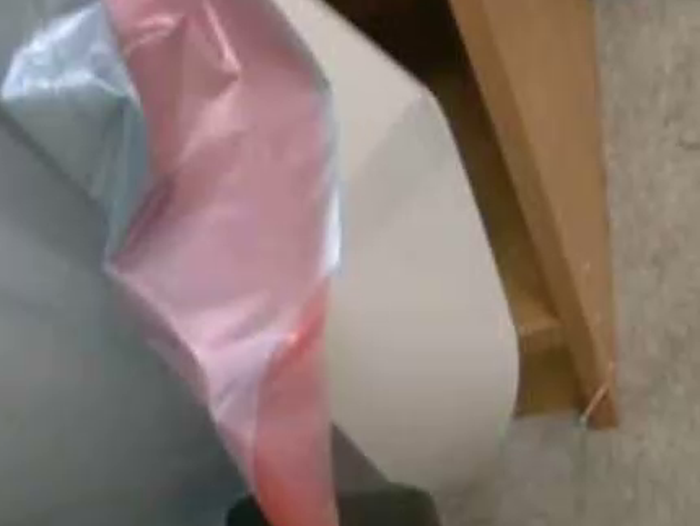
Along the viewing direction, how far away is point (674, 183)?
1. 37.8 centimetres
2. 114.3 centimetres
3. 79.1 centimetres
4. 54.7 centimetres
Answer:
4.
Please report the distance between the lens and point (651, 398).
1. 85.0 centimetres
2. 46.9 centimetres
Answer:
2.
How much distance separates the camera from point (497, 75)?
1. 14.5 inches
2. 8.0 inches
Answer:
1.
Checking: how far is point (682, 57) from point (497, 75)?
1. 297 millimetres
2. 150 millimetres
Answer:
1.
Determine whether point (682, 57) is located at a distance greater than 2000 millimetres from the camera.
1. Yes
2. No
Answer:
2.
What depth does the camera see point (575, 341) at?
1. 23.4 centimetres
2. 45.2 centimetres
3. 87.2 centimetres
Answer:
2.
